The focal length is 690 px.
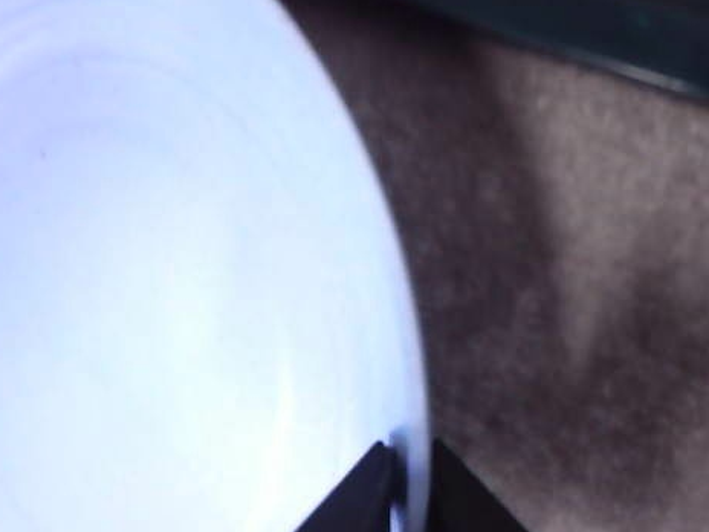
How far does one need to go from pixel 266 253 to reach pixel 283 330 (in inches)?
0.63

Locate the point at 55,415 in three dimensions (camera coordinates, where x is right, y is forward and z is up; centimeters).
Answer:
(-6.9, 16.5, -3.5)

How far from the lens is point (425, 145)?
0.408 feet

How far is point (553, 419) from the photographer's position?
0.115 metres

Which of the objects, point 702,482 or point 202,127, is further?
point 202,127

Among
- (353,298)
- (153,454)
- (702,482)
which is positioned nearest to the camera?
(702,482)

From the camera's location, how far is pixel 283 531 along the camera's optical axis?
5.45 inches

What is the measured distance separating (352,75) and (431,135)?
0.066 feet

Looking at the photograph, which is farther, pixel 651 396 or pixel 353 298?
pixel 353 298

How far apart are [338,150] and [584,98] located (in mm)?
44

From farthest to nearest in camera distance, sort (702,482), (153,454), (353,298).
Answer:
(153,454) > (353,298) > (702,482)

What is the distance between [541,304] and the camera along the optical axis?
0.115m

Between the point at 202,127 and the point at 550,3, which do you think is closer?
the point at 550,3

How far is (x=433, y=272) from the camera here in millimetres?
125

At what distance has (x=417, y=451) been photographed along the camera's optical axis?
110 mm

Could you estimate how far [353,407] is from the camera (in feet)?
0.426

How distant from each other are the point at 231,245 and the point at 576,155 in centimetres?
7.1

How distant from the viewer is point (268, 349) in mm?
141

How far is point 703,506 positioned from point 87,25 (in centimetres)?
15.0

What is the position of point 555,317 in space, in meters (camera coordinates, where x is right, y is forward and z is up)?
(0.034, 0.114, -0.009)

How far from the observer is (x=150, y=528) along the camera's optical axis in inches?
6.08

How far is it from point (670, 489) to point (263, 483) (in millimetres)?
78

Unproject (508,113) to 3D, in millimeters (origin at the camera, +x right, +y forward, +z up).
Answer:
(26, 116, 26)
